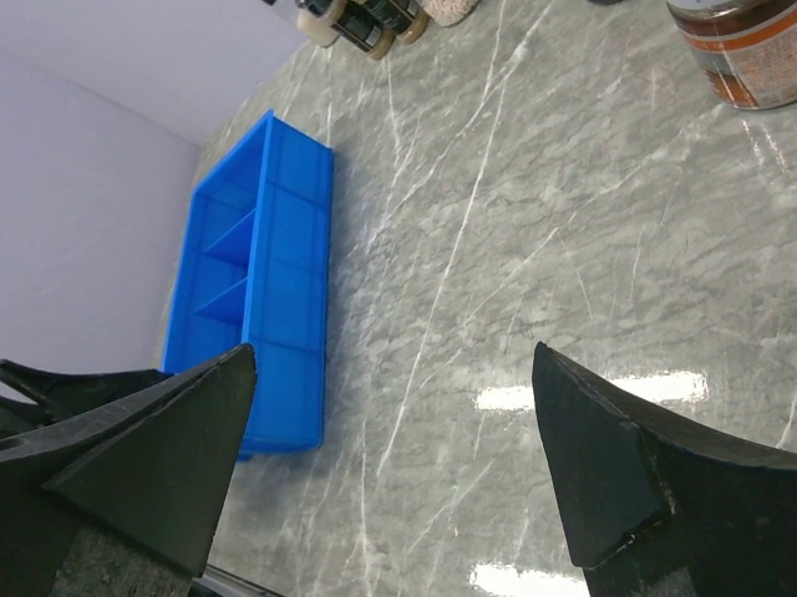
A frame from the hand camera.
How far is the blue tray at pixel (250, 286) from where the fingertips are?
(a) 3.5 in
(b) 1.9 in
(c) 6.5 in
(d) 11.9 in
d

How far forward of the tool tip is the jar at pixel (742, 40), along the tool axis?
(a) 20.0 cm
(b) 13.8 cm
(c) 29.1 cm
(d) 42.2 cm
b

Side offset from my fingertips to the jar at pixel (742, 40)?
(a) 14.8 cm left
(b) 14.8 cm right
b

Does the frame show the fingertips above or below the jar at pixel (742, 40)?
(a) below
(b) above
a

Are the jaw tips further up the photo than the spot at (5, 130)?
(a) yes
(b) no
b

